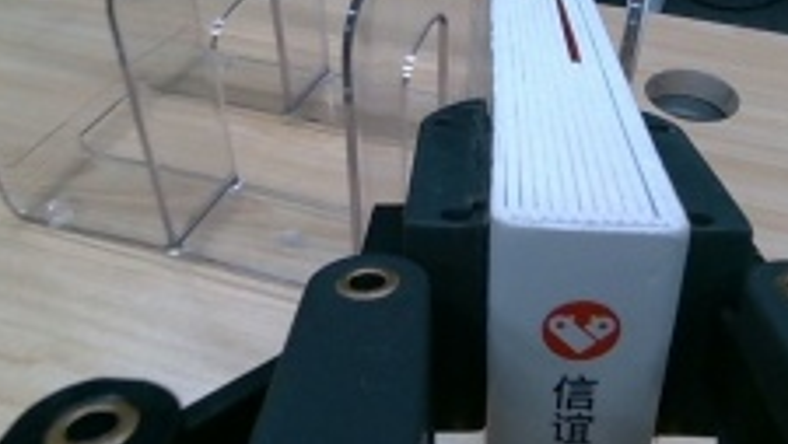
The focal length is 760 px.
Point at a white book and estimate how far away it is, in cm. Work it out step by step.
Position in the image: (590, 225)
Edges: (493, 213), (682, 212)
Size in the image = √((682 - 493)² + (213 - 212)²) = 189 px
Real size ≈ 1.8 cm
Distance from the camera = focal length × real size / size in the image = 760 × 1.8 / 189 = 7.2 cm
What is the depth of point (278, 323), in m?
0.282
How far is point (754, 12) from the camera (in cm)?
184.0
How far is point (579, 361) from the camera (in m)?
0.075
